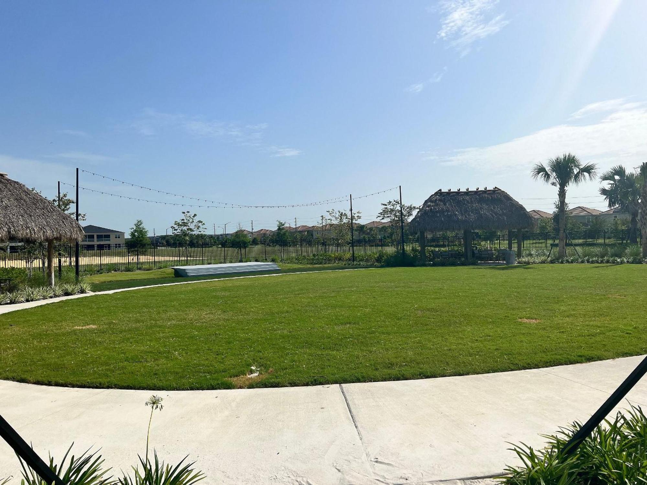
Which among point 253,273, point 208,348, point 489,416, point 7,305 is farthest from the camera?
point 253,273

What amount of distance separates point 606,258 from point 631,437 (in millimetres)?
26604

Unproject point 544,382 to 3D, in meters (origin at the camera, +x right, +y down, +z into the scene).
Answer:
(2.55, 1.61, 5.19)

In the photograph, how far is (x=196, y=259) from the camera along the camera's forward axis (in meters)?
35.8

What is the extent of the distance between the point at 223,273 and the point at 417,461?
2330 cm

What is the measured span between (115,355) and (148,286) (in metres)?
12.4

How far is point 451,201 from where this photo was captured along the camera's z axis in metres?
31.0

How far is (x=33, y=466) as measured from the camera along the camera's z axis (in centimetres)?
224

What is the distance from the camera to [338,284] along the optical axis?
16812mm

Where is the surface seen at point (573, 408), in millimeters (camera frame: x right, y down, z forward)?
(2425, 1611, 4367)

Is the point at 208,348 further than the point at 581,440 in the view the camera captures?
Yes

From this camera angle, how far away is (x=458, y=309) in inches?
402

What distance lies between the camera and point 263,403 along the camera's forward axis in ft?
15.6

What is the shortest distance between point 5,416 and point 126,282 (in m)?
17.9

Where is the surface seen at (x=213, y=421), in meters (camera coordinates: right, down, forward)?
(-1.06, 1.71, 4.30)

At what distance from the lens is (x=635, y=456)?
301cm

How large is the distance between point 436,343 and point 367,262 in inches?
989

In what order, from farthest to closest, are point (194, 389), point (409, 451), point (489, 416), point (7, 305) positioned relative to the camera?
point (7, 305), point (194, 389), point (489, 416), point (409, 451)

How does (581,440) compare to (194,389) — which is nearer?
(581,440)

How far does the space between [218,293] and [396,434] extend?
39.2ft

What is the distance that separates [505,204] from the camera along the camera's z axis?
3038 cm

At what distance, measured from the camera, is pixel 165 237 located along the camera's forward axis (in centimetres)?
6178

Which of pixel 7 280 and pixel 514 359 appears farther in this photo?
pixel 7 280
